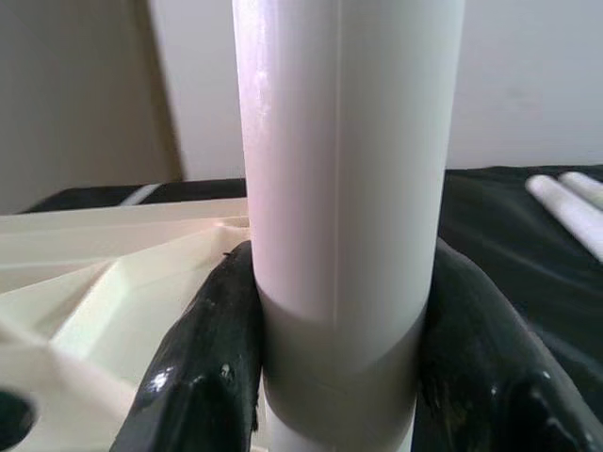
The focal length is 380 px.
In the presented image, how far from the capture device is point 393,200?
0.190 feet

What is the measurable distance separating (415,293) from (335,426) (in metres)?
0.030

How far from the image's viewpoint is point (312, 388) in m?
0.070

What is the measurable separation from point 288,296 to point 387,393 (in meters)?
0.026

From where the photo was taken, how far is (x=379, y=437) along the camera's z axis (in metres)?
0.073

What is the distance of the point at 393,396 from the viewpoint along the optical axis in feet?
0.230

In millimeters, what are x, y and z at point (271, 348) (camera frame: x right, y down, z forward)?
(-6, 24, 73)

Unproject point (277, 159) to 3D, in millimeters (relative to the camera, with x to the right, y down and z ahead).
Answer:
(-4, -10, 60)

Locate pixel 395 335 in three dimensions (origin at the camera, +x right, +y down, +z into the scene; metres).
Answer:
(0.016, 0.019, 0.065)

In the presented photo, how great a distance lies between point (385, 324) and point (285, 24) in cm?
4.9

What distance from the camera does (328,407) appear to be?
2.76 inches

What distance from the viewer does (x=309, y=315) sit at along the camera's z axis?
0.064 metres

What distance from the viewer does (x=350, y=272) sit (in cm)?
6.0

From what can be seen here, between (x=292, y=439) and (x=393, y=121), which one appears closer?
(x=393, y=121)

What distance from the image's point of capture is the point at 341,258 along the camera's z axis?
0.195ft

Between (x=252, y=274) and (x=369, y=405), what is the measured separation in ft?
0.106

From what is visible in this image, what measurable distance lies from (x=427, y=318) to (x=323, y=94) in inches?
1.71

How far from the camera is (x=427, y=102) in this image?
0.188ft

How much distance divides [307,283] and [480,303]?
0.029 m
